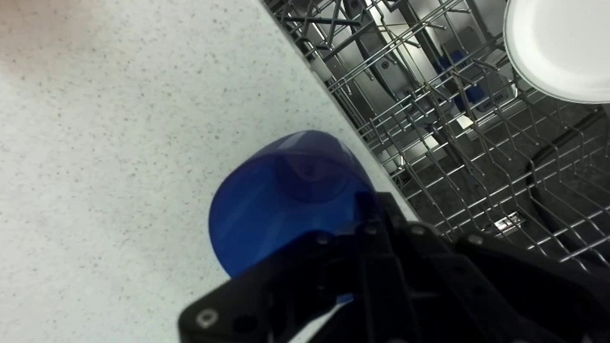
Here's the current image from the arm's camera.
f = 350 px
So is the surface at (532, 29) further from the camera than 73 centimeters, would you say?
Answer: No.
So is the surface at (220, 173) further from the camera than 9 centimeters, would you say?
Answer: Yes.
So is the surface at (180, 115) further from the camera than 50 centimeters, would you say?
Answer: No.
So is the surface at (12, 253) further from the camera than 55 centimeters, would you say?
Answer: No.
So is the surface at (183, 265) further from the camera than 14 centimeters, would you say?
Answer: Yes.
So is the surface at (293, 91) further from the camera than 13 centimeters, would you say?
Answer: Yes.
